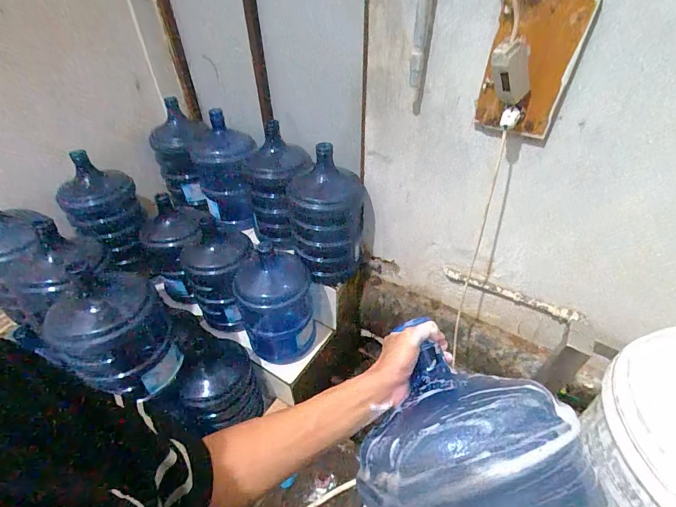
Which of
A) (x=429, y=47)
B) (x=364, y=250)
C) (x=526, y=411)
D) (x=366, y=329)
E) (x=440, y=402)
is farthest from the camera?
(x=366, y=329)

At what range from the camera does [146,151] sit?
135.1 cm

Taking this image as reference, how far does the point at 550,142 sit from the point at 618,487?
2.323ft

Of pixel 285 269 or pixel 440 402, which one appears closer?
pixel 440 402

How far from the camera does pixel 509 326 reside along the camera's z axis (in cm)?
119.3

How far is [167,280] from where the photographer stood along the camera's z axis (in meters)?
1.480

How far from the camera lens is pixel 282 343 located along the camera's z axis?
1.376 metres

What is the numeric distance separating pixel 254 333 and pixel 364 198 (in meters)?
0.658

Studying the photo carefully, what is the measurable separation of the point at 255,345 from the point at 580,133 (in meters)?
1.192

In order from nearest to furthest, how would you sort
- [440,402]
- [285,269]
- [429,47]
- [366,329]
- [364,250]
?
[440,402] → [429,47] → [285,269] → [364,250] → [366,329]

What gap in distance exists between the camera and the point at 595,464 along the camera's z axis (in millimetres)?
477

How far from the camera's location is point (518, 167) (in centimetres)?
91.7

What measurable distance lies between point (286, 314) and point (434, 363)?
95.7 centimetres

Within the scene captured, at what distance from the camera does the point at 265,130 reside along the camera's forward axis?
1.264 meters

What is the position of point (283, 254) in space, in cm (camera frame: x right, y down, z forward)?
(-19.9, 0.4, 127.7)

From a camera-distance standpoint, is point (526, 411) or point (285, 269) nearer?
point (526, 411)

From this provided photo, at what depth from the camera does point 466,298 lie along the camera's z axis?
123.0cm

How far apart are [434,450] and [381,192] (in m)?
1.038

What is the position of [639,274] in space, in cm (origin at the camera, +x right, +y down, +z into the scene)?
(79.6, 5.5, 92.0)

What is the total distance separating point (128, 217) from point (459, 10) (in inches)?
51.64

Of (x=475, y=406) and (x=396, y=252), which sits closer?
(x=475, y=406)

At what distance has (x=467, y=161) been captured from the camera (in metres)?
0.983

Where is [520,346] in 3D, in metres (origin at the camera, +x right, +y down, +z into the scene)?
(0.621, 0.314, 1.183)
